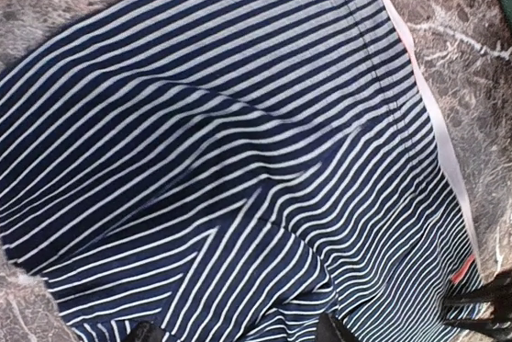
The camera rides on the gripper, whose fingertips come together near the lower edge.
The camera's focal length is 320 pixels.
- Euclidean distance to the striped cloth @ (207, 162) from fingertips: 7.7 centimetres
